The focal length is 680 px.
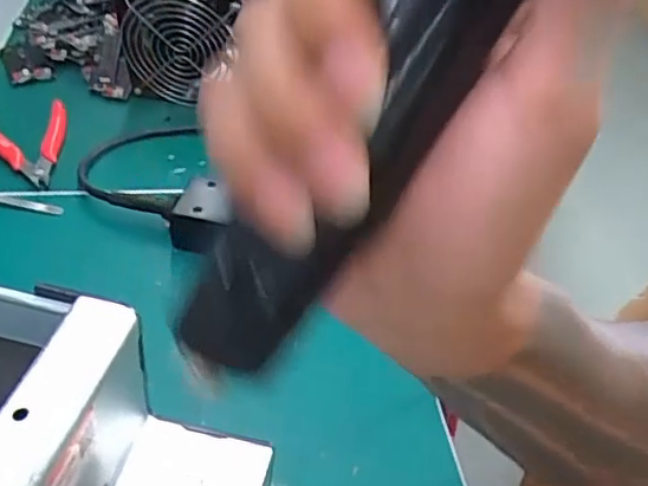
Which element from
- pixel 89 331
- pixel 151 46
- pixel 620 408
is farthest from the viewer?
pixel 151 46

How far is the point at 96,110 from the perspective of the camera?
626mm

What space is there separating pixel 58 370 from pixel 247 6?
0.135 meters

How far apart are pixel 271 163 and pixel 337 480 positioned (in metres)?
0.255

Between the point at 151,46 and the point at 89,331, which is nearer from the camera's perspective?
the point at 89,331

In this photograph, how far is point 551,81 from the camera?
0.148 meters

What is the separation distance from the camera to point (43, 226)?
51.0 cm

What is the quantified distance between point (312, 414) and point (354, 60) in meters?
0.257

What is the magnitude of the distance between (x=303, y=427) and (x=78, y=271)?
9.15 inches

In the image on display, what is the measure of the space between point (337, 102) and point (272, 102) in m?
0.015

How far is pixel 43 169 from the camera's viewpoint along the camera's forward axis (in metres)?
0.543

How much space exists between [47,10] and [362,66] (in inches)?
29.06

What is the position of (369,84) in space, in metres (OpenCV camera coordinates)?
(0.010, -0.034, 0.148)

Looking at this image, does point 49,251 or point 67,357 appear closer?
point 67,357

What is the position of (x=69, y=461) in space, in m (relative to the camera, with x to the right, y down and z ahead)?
(-0.079, 0.068, 0.211)

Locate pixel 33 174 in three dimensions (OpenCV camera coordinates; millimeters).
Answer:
(-232, -55, 542)

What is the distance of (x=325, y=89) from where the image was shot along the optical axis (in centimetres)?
14.7

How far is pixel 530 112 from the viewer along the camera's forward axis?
0.495 ft

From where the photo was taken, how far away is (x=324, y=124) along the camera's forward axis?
0.483 ft

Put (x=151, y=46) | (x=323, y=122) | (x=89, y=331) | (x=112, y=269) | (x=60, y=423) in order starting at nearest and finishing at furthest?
(x=323, y=122), (x=60, y=423), (x=89, y=331), (x=112, y=269), (x=151, y=46)

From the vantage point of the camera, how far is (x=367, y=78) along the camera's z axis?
148mm

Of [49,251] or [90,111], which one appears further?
[90,111]

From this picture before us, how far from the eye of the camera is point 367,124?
5.87 inches
